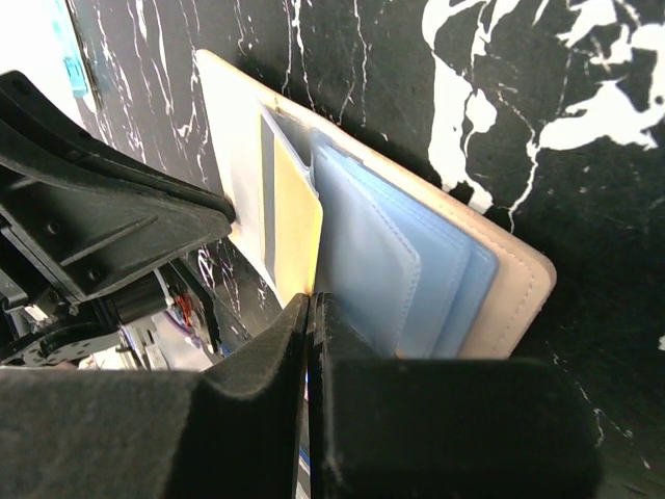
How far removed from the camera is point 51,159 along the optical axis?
0.169 m

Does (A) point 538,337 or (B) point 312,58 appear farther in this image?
(B) point 312,58

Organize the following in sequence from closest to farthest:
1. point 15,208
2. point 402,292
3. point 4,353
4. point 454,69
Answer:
point 454,69
point 402,292
point 15,208
point 4,353

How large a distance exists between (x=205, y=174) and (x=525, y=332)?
19.8 cm

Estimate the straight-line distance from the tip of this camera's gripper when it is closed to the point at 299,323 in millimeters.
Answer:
35

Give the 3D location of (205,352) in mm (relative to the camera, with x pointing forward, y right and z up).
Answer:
(437, -137, -107)

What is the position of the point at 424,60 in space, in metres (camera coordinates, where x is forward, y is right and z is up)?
(0.095, 0.021, 0.045)

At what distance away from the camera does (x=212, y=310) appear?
356 mm

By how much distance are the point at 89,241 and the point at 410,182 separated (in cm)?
15.9

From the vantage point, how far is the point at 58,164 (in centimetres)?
17.1

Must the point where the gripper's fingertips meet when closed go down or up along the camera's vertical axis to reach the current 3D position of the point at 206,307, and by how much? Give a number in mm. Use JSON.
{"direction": "down", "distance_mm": 29}

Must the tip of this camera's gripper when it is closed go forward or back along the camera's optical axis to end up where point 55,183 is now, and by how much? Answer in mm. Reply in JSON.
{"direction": "forward", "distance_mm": 19}

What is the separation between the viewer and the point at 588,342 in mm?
88

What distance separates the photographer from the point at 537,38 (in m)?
0.075

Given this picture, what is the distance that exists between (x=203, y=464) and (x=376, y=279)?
0.290 feet

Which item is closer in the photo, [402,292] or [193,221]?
[402,292]

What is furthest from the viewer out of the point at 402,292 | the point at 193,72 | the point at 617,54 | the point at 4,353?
the point at 4,353

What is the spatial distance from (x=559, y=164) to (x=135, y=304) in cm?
38.2

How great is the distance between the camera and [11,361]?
0.318m

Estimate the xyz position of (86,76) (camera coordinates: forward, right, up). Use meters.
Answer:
(0.393, -0.240, 0.172)

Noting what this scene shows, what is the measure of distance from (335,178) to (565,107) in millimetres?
65

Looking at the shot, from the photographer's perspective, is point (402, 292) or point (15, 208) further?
point (15, 208)

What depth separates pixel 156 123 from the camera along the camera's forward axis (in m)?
0.282

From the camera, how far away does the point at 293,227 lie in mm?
146

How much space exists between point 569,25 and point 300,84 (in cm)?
8.6

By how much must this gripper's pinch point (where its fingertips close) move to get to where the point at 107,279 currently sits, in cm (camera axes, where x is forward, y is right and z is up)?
(5.6, -10.6, 0.4)

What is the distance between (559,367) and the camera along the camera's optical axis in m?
0.096
